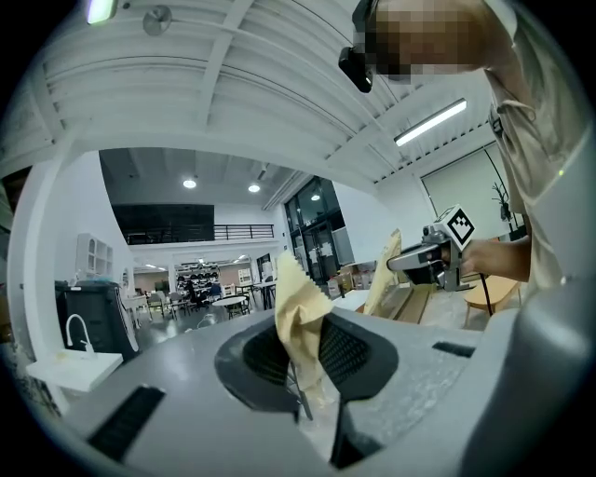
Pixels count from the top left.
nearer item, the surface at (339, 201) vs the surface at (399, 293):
The surface at (399, 293)
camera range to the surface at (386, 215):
3.38 m
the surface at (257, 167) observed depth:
5.47 m
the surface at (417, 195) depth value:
2.71 m
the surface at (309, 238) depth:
6.48 m
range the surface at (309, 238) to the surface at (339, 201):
2.47 m
